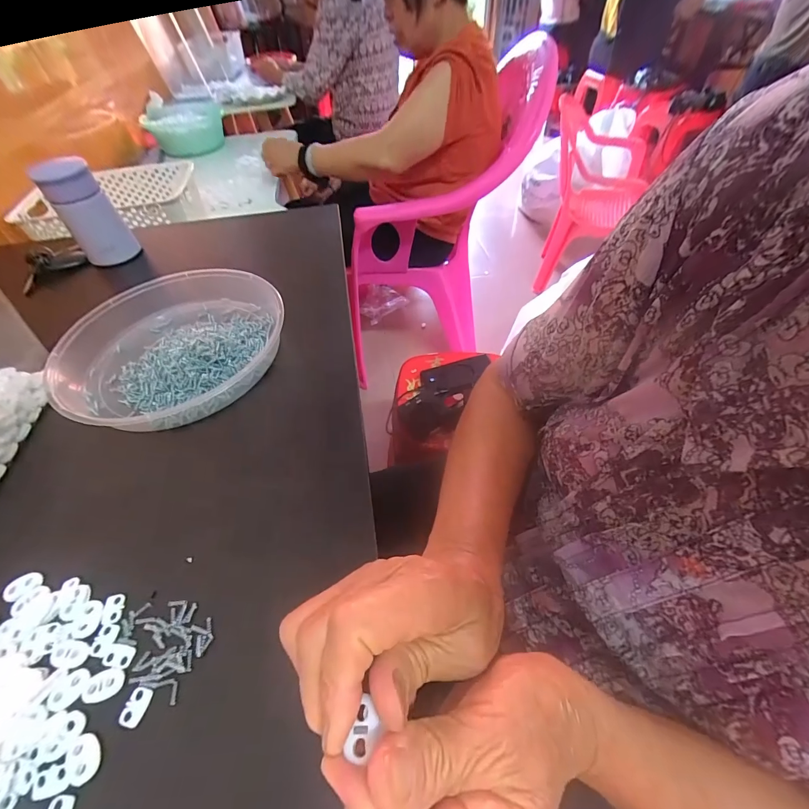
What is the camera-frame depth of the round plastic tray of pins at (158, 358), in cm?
41.3
